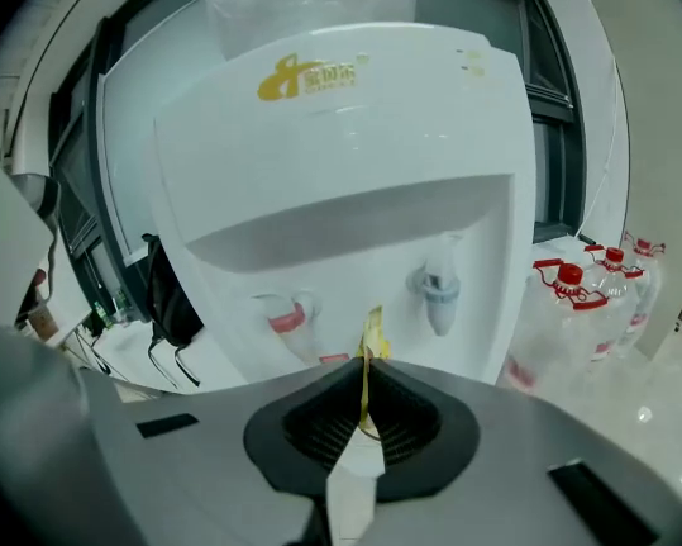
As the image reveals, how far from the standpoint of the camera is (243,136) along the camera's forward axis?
0.096 m

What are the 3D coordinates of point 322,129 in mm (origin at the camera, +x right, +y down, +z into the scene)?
(-12, -80, 92)

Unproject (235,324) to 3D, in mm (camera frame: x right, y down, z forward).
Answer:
(-104, 52, 179)

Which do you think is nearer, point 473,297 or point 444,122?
point 444,122

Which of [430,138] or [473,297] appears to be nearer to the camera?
[430,138]

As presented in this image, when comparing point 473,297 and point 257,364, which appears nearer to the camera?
point 473,297

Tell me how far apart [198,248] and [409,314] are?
0.629 ft

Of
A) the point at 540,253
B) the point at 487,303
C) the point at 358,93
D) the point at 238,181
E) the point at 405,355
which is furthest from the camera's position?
the point at 540,253

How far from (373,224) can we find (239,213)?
93 mm

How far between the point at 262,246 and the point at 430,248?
0.442 ft

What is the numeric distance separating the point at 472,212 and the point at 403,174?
0.229ft

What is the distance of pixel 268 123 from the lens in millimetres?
92

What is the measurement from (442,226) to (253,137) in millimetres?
145

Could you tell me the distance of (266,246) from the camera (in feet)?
0.481

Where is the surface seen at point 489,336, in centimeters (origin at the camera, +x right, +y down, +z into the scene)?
(14.7, 6.7, 15.6)

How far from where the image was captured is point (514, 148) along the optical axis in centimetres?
8.1

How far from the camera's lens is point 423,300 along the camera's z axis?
0.543ft

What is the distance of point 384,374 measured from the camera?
8.9cm

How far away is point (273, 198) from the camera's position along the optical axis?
11.0 centimetres

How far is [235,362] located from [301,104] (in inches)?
9.30

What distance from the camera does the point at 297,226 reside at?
0.138 metres

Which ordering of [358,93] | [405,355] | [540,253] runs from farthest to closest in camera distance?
[540,253] → [405,355] → [358,93]

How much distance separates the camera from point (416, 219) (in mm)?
133
